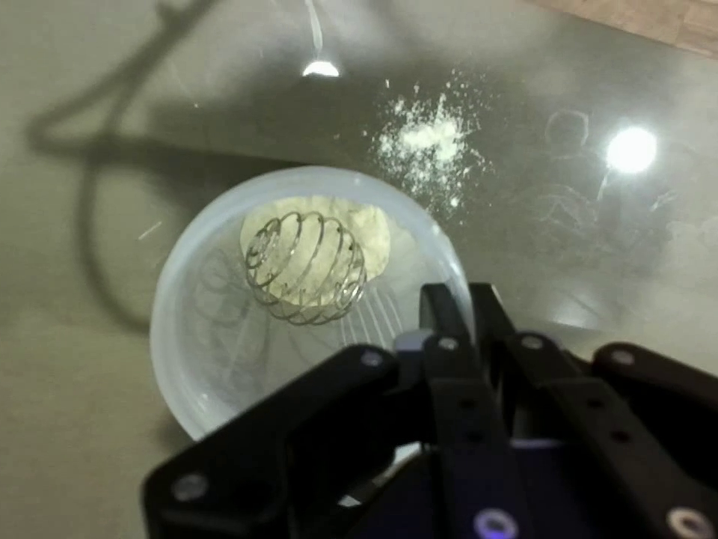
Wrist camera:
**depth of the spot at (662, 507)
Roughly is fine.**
The depth is 7 cm.

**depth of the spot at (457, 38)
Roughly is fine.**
The depth is 26 cm.

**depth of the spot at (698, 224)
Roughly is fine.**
The depth is 30 cm.

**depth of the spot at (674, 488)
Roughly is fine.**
The depth is 7 cm.

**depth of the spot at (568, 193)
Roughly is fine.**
The depth is 29 cm.

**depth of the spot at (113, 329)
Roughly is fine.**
The depth is 28 cm.

